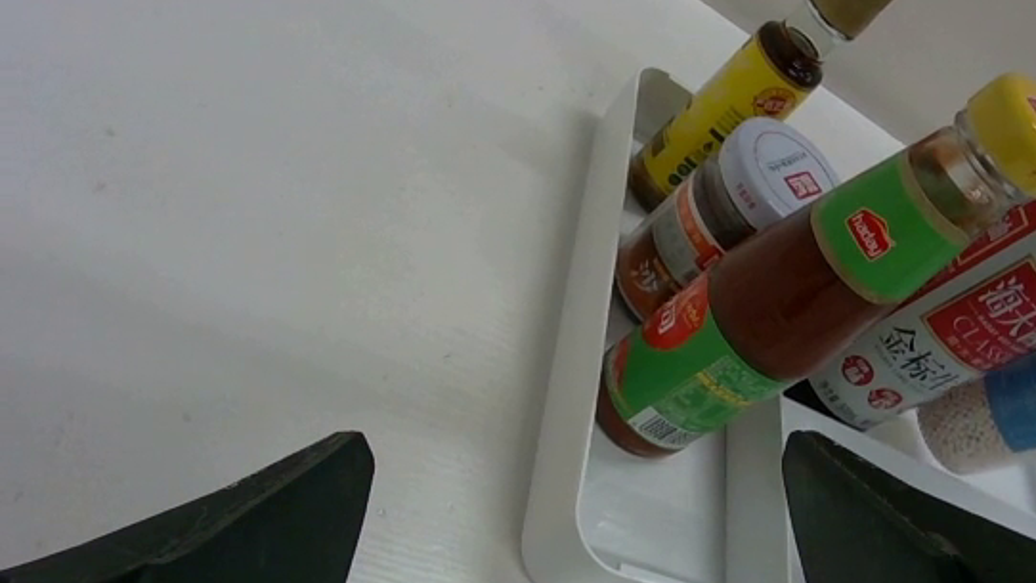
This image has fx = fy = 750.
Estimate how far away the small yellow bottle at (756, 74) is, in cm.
33.7
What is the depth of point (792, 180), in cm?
29.8
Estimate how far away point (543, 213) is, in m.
0.356
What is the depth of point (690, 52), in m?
0.500
